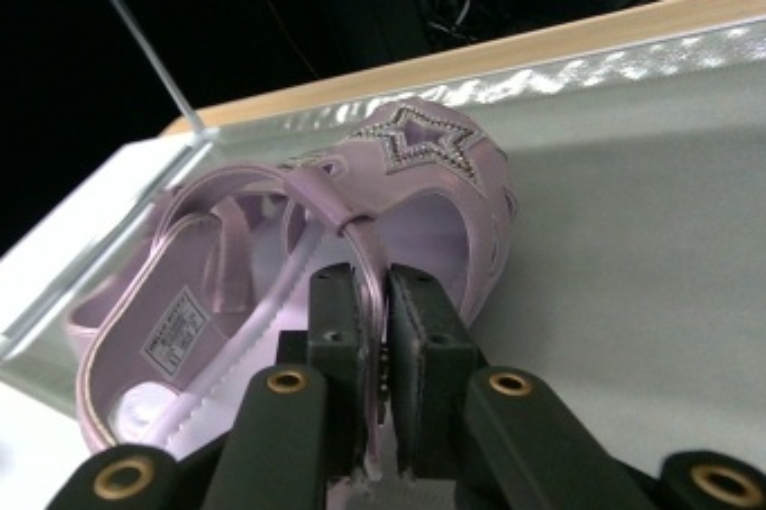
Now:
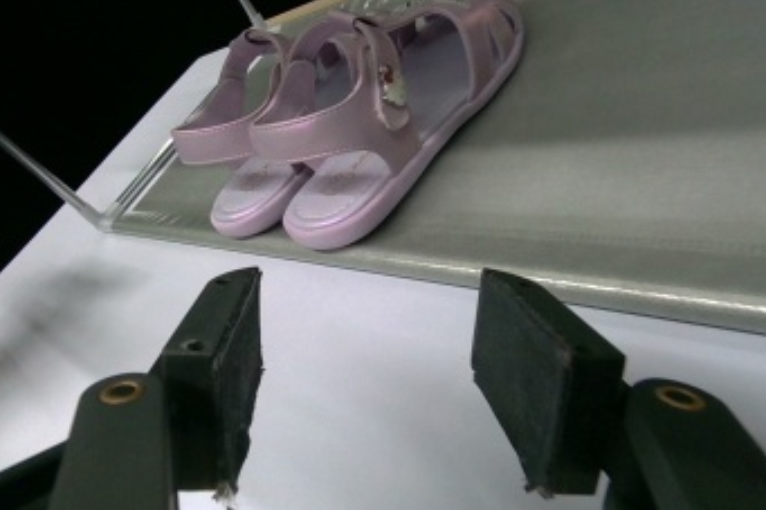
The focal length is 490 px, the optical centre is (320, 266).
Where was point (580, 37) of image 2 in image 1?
[589, 225]
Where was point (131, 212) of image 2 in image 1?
[20, 353]
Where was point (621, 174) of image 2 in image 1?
hidden
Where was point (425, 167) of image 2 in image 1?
hidden
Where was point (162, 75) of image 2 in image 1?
[86, 144]
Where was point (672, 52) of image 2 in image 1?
[718, 278]
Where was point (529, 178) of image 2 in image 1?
hidden
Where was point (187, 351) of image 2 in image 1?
on the gripper
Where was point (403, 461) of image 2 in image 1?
out of view
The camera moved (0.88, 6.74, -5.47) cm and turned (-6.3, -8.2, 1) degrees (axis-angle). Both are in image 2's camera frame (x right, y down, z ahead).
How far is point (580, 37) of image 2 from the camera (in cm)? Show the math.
Same point in image 1: (589, 225)
Lens distortion: small
Without the rotation = (589, 225) rotated by (6.3, 8.2, -1) degrees = (693, 157)
Disparity in y = 157 - 37 = 120 px
Pixels from centre = 157 - 266 = -109 px
Depth = (focal length * move down - pixels from centre * move ahead) / disparity = (490 * 6.74 - (-109) * (-5.47)) / 120 = (3302.6 - 596.23) / 120 = 2706.37 / 120 = 22.6 cm
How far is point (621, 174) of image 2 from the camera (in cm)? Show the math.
Same point in image 1: hidden, so can't triangulate
Depth ~ 16.4 cm
